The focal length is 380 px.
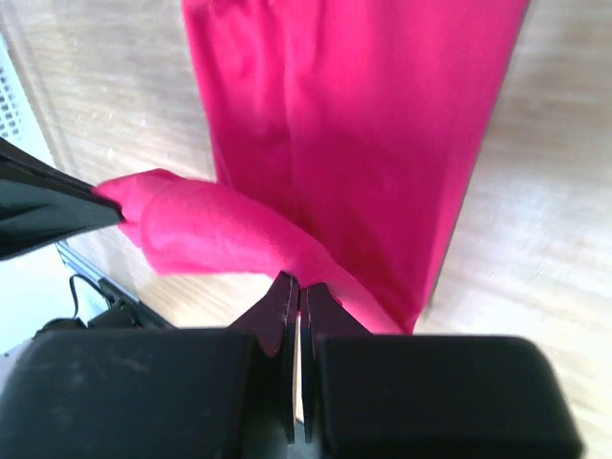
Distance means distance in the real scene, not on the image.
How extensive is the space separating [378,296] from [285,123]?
121 mm

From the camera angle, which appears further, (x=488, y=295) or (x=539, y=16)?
(x=488, y=295)

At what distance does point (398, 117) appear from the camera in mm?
180

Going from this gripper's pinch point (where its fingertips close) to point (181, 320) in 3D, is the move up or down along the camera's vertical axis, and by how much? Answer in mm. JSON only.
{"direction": "down", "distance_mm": 112}

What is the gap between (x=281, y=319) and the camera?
0.09 metres

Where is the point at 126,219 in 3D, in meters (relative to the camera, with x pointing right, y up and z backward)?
(-0.117, 0.006, -0.241)

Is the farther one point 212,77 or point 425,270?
point 212,77

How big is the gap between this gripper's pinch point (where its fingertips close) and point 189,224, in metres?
0.07

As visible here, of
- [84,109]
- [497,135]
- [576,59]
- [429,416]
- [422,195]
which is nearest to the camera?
[429,416]

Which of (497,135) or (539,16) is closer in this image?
(539,16)

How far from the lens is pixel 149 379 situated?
32mm

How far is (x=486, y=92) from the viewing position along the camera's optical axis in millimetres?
154

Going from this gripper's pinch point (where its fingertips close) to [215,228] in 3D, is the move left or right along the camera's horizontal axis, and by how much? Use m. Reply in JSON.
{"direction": "left", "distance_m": 0.040}

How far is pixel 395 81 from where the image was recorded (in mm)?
173

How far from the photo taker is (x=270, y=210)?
0.565 feet

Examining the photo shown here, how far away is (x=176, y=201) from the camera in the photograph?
0.19 m

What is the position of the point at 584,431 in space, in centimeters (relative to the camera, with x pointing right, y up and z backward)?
(15.1, -11.0, -20.2)

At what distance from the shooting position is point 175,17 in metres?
0.26

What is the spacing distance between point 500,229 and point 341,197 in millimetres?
87

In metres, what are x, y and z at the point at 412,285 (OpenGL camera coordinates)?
(0.062, -0.033, -0.220)

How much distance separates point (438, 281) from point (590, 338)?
2.96 inches

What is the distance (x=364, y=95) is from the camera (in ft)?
0.61

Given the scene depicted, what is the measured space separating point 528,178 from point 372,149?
7.4 cm

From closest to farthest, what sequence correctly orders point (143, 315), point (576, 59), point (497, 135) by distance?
point (576, 59), point (497, 135), point (143, 315)

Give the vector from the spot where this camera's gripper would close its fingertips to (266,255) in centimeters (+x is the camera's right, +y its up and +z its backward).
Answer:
(-1.4, 0.7, -0.2)

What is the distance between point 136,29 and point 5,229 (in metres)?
0.18

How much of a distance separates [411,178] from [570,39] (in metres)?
0.08
